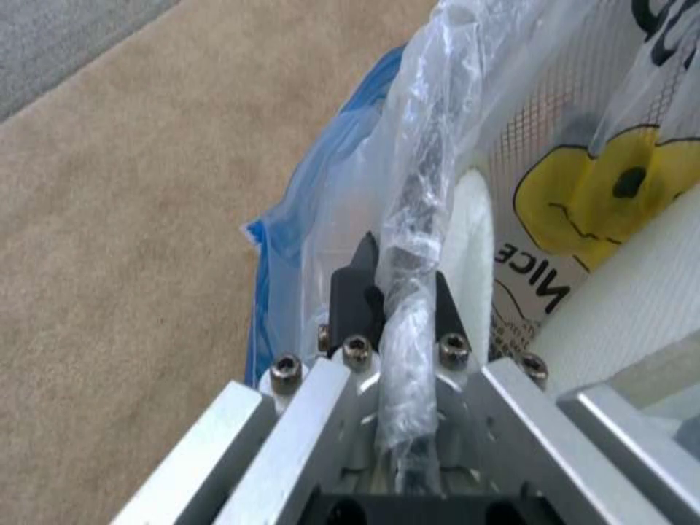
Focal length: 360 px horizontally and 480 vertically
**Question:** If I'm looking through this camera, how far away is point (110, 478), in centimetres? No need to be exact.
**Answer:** 36 centimetres

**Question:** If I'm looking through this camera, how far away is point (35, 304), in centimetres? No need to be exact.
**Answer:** 42 centimetres

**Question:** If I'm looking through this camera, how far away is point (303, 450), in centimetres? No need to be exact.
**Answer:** 7 centimetres

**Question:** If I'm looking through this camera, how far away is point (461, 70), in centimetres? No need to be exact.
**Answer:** 12 centimetres

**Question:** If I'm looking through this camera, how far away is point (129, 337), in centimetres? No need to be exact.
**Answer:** 42 centimetres

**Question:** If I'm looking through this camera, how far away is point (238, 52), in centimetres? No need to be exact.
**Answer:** 63 centimetres

